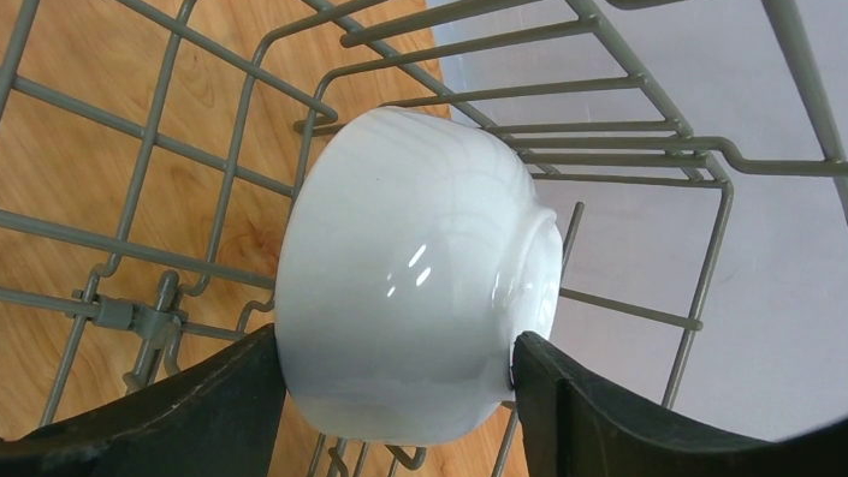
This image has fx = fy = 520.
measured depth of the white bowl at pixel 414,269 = 12.2 cm
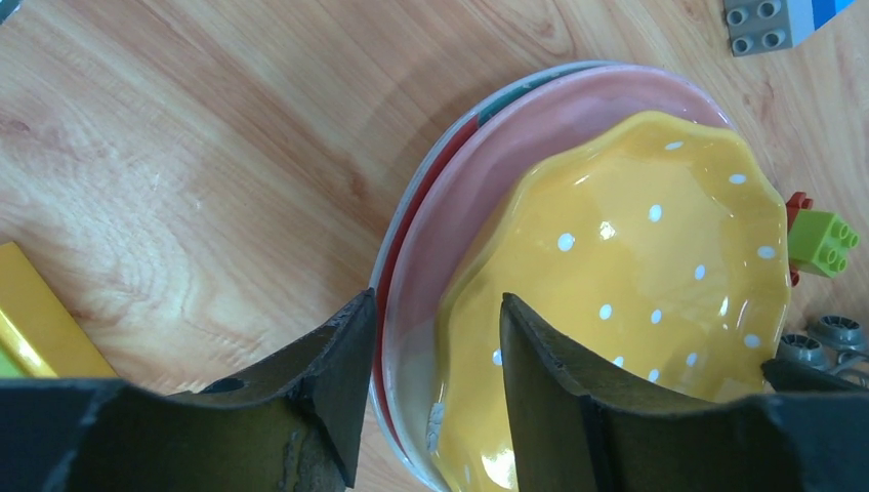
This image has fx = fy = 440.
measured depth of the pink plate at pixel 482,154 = 14.4 cm
